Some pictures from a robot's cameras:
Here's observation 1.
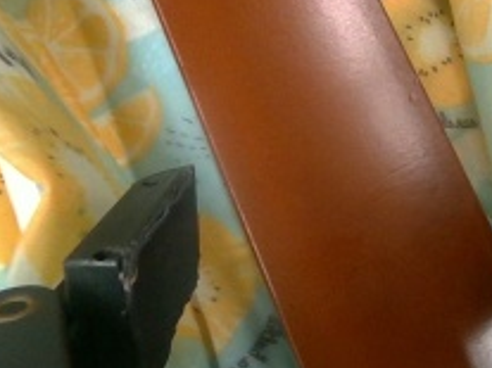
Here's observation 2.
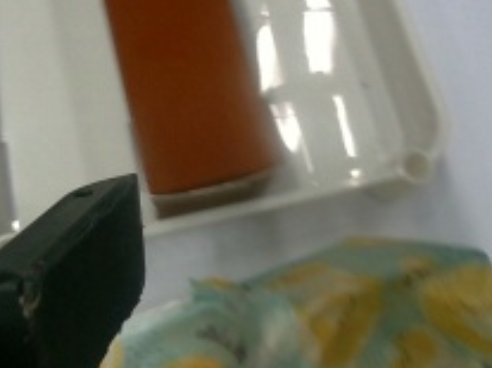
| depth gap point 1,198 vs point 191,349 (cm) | 4.9 |
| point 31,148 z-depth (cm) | 23.7 |
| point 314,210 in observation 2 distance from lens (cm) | 24.6 |
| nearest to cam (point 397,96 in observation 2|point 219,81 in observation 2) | point 219,81 in observation 2 |
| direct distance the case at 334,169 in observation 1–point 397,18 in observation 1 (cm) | 9.2 |
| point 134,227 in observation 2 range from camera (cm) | 9.1 |
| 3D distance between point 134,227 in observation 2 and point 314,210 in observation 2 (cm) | 16.3 |
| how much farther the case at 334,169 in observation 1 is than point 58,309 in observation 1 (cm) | 3.7 |
